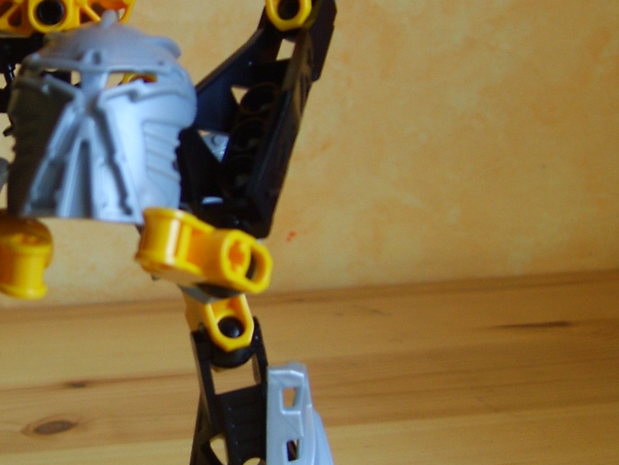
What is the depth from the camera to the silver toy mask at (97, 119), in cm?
26.4
